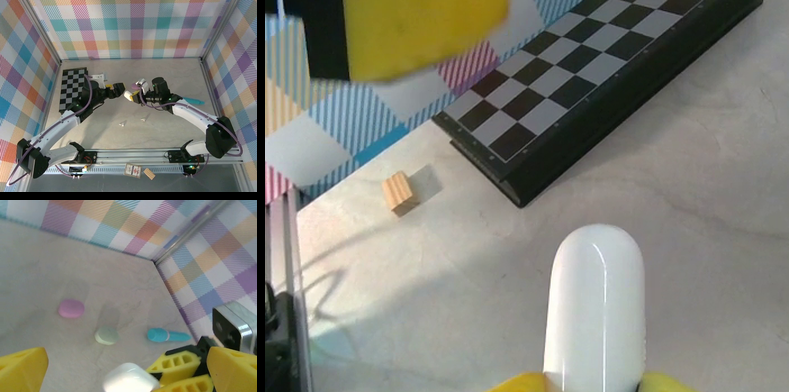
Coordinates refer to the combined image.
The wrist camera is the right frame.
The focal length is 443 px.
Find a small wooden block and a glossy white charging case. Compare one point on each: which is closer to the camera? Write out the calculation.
Small wooden block: pixel (400, 192), depth ≈ 49.9 cm
Glossy white charging case: pixel (595, 322), depth ≈ 8.7 cm
Comparison: 8.7 < 49.9
Answer: glossy white charging case
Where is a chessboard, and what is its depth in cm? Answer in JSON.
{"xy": [599, 65], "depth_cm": 45.5}
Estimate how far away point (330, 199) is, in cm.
57.5
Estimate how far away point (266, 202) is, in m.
0.630
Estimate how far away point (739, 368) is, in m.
0.277
